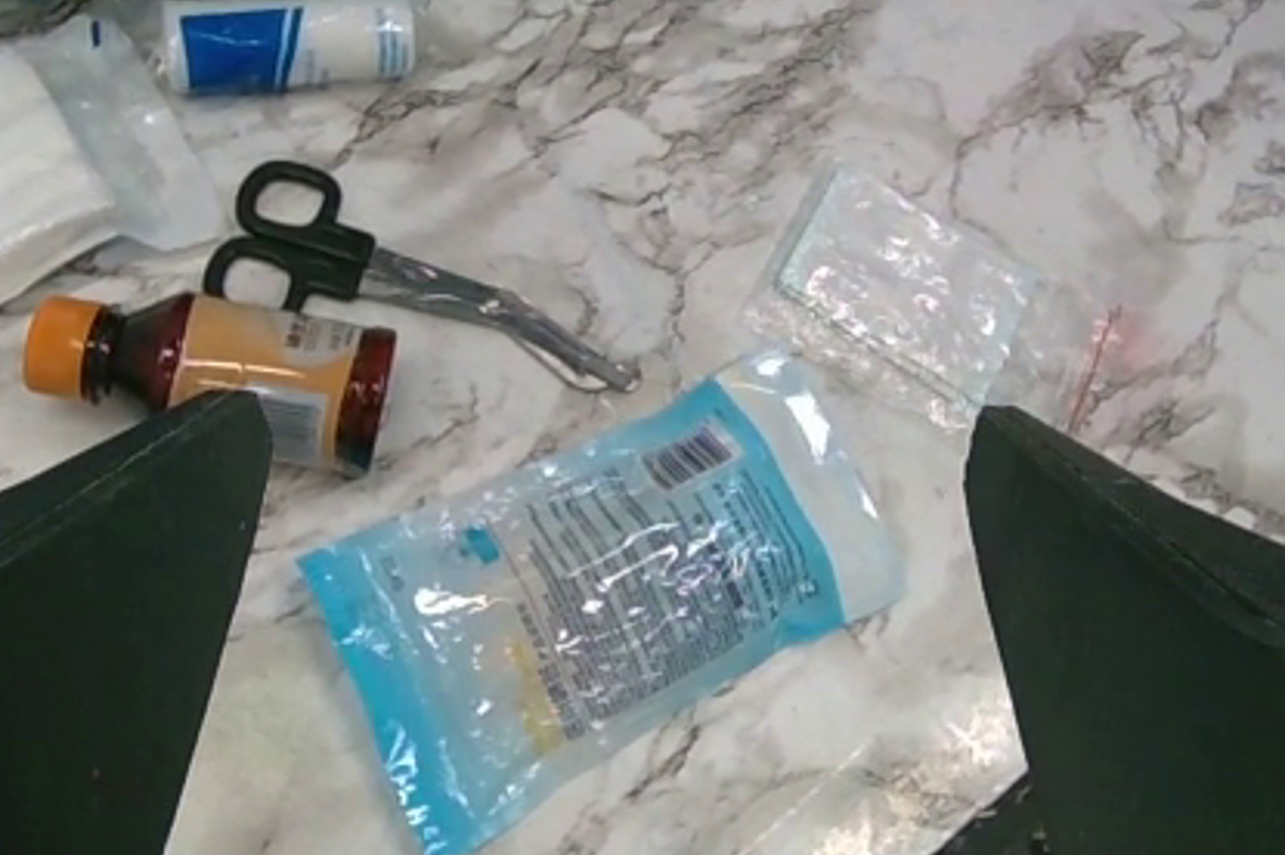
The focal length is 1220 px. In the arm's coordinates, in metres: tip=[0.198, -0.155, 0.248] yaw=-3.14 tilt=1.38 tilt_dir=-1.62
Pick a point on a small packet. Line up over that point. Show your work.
Small packet: pixel (527, 624)
Where the gripper would land: (428, 724)
Offset right in the image: about 0.026 m
Offset up in the image: about 0.028 m
Image right, in the arm's axes = (cos(yaw), sin(yaw)) = (cos(-3.14), sin(-3.14)) = (-1.000, -0.002)
Image up, in the arm's axes = (-sin(yaw), cos(yaw)) = (0.002, -1.000)
Move = offset right * image right + offset up * image up = 0.026 * (-1.000, -0.002) + 0.028 * (0.002, -1.000) = (-0.026, -0.028) m
Target = tip + move = (0.198, -0.155) + (-0.026, -0.028) = (0.172, -0.183) m
Length of the move = sqrt((-0.026)^2 + (-0.028)^2) = 0.038 m
Lined up before the move (within 0.02 m)? 0.038 >= 0.02, so no
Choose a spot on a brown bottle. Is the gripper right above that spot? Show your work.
Brown bottle: pixel (320, 376)
Where the gripper would land: (428, 724)
Offset right in the image: about -0.041 m
Offset up in the image: about 0.087 m
Image right, in the arm's axes = (cos(yaw), sin(yaw)) = (cos(-3.14), sin(-3.14)) = (-1.000, -0.002)
Image up, in the arm's axes = (-sin(yaw), cos(yaw)) = (0.002, -1.000)
Move = offset right * image right + offset up * image up = -0.041 * (-1.000, -0.002) + 0.087 * (0.002, -1.000) = (0.041, -0.087) m
Target = tip + move = (0.198, -0.155) + (0.041, -0.087) = (0.239, -0.242) m
Length of the move = sqrt(0.041^2 + (-0.087)^2) = 0.096 m
Lined up (within 0.02 m)? 0.096 >= 0.02, so no
